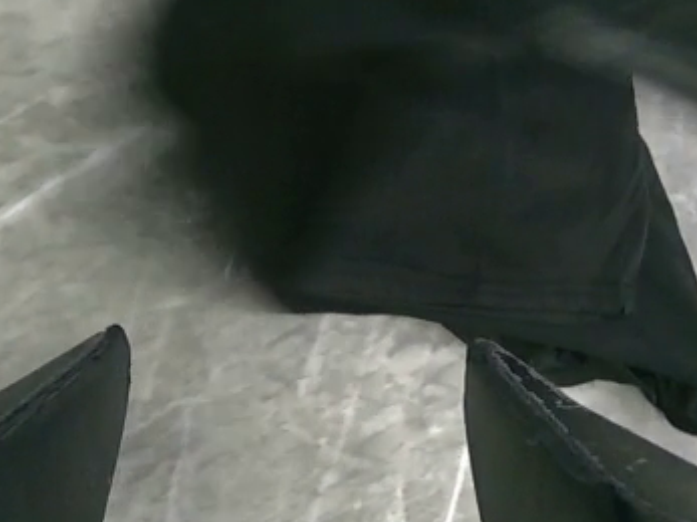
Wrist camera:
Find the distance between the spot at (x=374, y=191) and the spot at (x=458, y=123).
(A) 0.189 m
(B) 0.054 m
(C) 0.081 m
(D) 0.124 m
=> B
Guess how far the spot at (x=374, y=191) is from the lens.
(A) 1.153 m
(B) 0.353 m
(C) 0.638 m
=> B
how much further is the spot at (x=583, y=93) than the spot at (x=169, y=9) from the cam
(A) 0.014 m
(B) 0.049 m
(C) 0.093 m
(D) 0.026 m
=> C
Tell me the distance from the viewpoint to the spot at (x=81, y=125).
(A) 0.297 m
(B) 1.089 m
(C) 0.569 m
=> A
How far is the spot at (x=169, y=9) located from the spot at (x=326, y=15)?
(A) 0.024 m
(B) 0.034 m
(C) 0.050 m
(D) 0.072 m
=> D
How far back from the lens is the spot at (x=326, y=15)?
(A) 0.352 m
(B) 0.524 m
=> A
